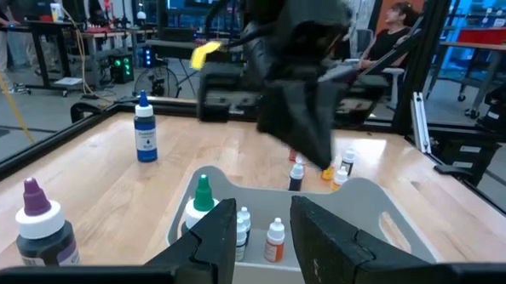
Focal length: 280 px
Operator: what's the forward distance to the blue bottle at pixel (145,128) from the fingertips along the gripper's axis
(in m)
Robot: 0.328 metres
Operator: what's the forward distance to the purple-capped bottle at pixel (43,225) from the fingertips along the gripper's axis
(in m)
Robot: 0.058 metres
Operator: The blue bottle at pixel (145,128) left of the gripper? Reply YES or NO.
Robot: YES
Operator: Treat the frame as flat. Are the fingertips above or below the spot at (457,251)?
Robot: above
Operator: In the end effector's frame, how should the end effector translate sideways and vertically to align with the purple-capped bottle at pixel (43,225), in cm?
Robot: left 13.8 centimetres, down 5.1 centimetres
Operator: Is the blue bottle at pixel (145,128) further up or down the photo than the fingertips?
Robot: up
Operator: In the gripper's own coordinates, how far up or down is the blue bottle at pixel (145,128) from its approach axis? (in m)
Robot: down 0.054 metres
